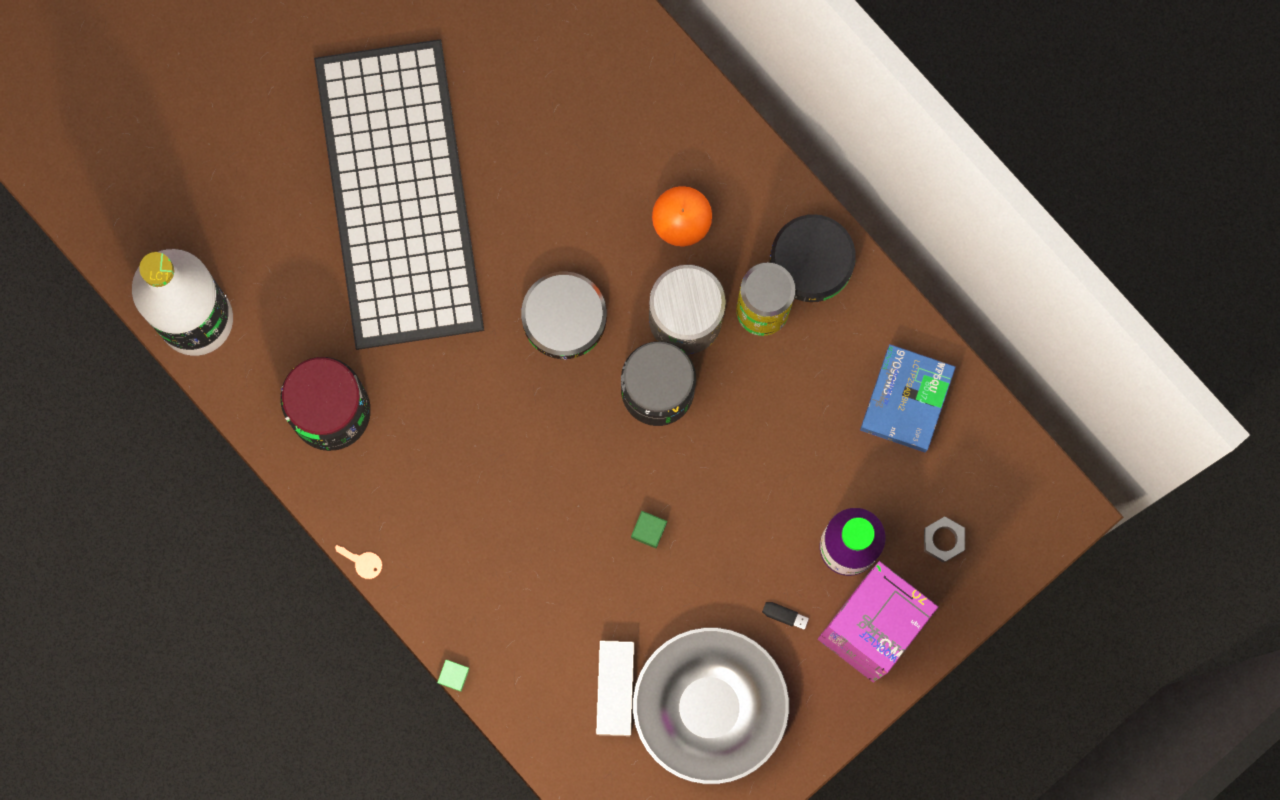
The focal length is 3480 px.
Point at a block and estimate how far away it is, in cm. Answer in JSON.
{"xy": [615, 688], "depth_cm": 341.9}
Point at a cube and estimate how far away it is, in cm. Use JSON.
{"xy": [649, 529], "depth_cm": 345.3}
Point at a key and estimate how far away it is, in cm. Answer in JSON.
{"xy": [363, 563], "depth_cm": 347.1}
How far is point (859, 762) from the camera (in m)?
4.091
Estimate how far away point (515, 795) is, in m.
4.084
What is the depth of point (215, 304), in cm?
336.2
